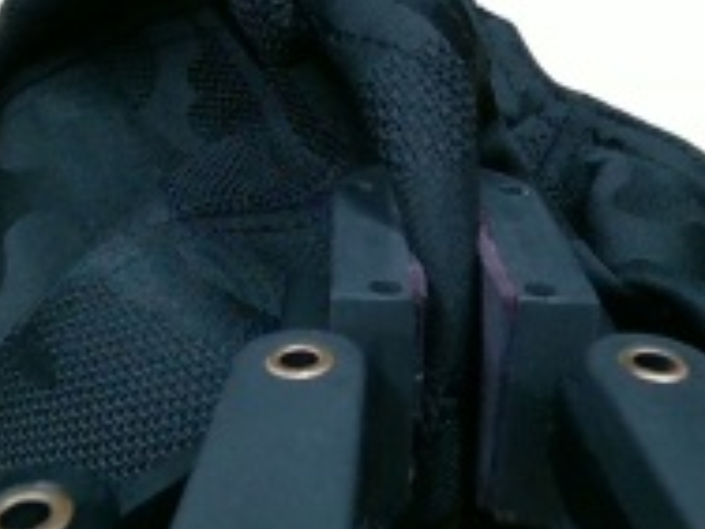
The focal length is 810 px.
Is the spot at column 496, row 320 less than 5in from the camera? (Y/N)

Y.

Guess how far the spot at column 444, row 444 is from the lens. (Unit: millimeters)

Depth: 87mm.

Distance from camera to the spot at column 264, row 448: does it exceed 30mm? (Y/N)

Y.

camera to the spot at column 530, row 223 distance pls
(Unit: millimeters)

Close to 91mm.

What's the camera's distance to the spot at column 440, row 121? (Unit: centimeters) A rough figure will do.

Maybe 9cm.

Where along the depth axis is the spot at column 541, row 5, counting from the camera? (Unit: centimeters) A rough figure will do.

That's 45cm.

